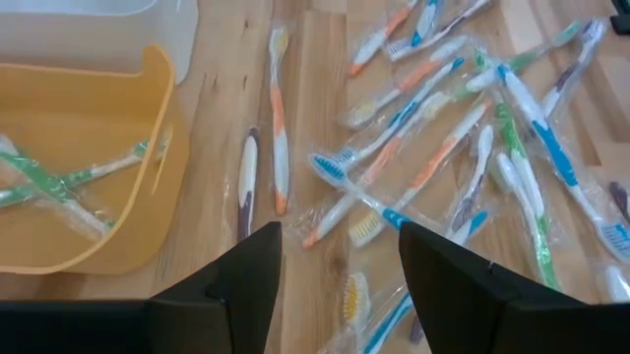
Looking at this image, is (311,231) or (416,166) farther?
(416,166)

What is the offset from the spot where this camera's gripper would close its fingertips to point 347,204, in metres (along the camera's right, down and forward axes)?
(0.012, -0.002, 0.118)

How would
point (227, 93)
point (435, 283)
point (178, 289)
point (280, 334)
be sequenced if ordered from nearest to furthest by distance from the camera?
1. point (178, 289)
2. point (435, 283)
3. point (280, 334)
4. point (227, 93)

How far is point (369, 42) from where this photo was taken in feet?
1.031

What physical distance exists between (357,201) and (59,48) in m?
0.233

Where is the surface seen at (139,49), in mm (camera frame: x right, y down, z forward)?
(-126, -93, 225)

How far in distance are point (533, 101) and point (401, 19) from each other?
155 mm

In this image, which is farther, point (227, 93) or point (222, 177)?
point (227, 93)

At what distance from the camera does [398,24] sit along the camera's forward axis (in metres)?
0.332

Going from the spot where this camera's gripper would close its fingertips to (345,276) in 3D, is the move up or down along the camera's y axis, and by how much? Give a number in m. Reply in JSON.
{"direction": "down", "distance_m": 0.047}

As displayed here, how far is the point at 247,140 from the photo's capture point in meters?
0.255

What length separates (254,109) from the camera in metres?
0.276

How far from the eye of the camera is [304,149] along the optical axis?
0.856 ft

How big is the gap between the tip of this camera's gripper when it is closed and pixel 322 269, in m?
0.118

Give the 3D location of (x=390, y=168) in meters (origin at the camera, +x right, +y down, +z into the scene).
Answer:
(0.058, -0.009, 0.253)

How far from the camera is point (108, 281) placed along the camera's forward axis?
208mm

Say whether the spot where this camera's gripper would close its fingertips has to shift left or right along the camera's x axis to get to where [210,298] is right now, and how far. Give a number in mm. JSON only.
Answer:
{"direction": "left", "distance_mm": 29}

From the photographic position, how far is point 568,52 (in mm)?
329

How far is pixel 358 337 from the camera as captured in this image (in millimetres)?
201

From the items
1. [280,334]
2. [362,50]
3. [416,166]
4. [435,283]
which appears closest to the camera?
[435,283]

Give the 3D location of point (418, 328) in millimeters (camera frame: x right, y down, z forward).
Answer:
(65, 96, 204)

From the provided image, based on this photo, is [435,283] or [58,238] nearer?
[435,283]

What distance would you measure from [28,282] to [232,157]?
0.507 feet

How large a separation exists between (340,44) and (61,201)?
0.876 ft

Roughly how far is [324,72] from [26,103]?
243 mm

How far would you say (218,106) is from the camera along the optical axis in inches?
10.85

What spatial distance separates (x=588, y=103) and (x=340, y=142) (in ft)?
0.805
